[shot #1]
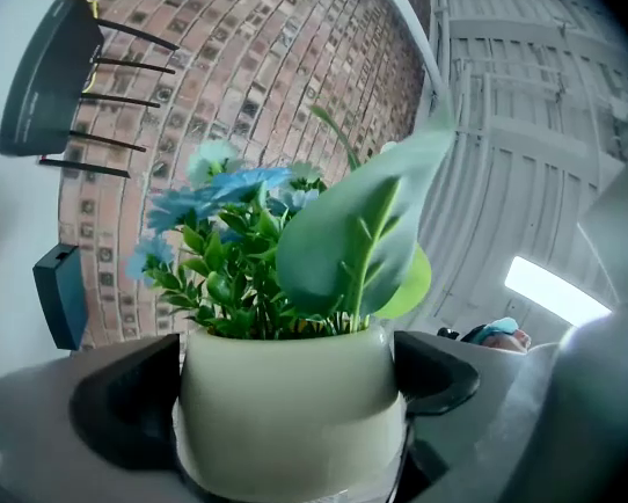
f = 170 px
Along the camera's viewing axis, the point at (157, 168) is 318 mm out.
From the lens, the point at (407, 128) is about 1078 mm away.
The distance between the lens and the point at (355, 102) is 674 mm.
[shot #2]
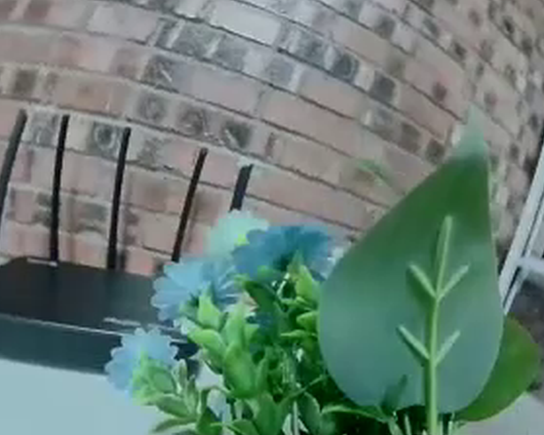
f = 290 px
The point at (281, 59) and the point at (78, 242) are 429 mm apart.
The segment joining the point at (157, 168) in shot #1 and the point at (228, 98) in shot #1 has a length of 278 mm.
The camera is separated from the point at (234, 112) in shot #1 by 392 mm.
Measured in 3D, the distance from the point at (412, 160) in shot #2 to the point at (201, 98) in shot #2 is 388 mm.
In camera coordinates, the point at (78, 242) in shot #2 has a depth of 457 mm.
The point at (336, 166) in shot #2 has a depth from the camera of 522 mm.
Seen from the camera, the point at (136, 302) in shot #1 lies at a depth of 378 mm.
